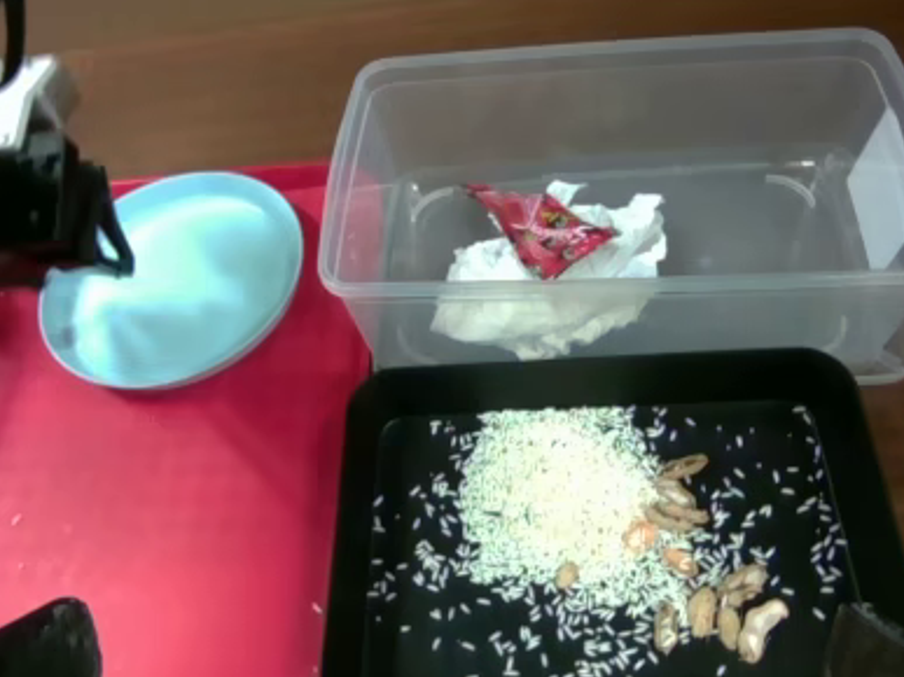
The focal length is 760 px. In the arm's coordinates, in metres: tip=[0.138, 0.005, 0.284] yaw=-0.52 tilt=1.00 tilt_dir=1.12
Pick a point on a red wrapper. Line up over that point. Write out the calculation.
Red wrapper: pixel (547, 232)
Where the gripper would land: below the image
Offset right in the image ≈ 0.024 m
Offset up in the image ≈ 0.286 m
Image right, in the arm's axes = (cos(yaw), sin(yaw)) = (cos(-0.52), sin(-0.52)) = (0.868, -0.497)
Image up, in the arm's axes = (-sin(yaw), cos(yaw)) = (0.497, 0.868)
Move = offset right · image right + offset up · image up = 0.024 · (0.868, -0.497) + 0.286 · (0.497, 0.868) = (0.163, 0.236) m
Goal = tip + move = (0.138, 0.005) + (0.163, 0.236) = (0.301, 0.241) m
Distance to move = √(0.163² + 0.236²) = 0.287 m
Lined up already (within 0.02 m)? 0.287 ≥ 0.02, so no
